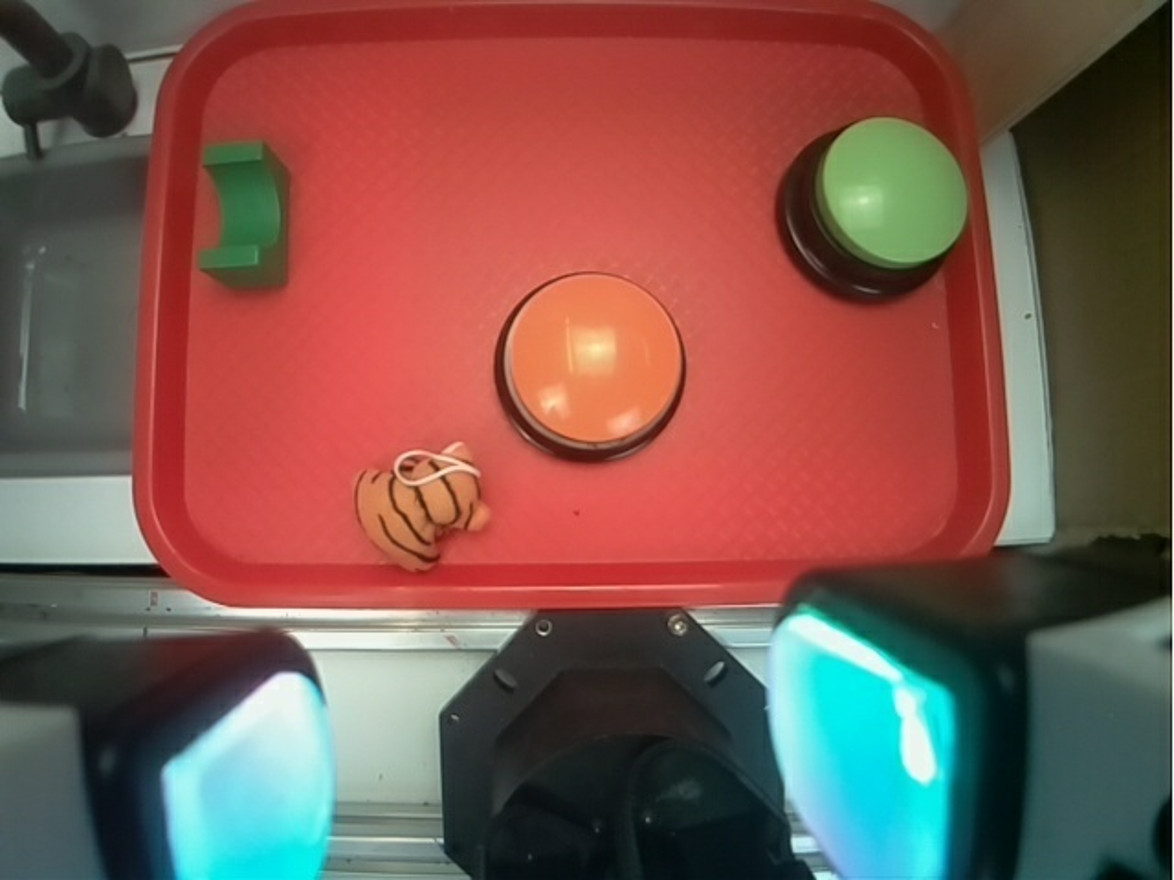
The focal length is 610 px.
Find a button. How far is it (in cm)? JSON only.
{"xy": [591, 362], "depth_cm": 25.8}
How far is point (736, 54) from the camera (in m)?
0.297
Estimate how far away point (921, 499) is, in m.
0.288
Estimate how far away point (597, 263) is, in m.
0.291
